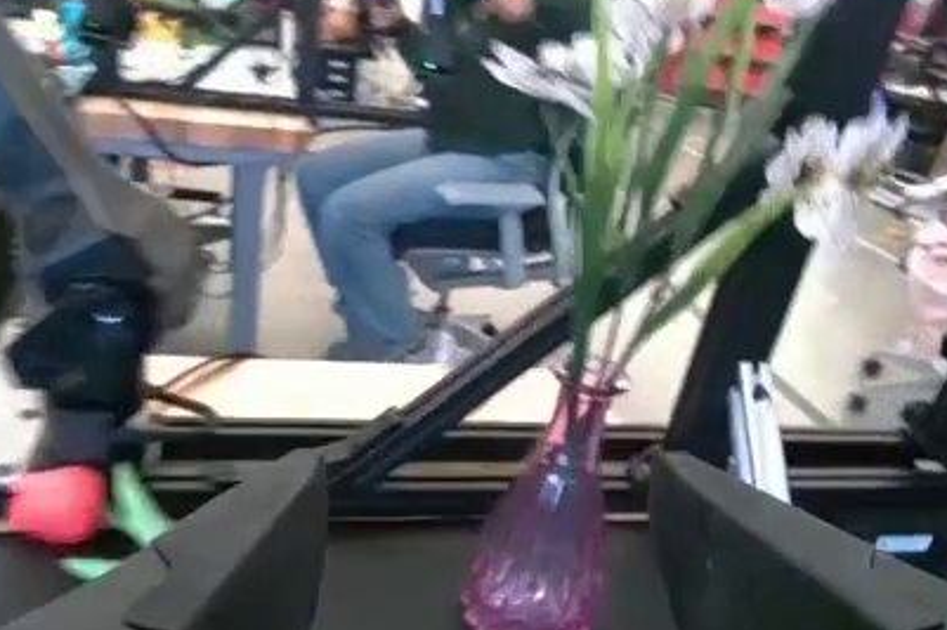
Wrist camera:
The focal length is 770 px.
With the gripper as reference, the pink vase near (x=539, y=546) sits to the right.
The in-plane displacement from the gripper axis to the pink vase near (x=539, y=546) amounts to 4.1 cm right and 14.9 cm down.
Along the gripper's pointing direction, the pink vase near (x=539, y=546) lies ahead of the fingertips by 20.9 cm.
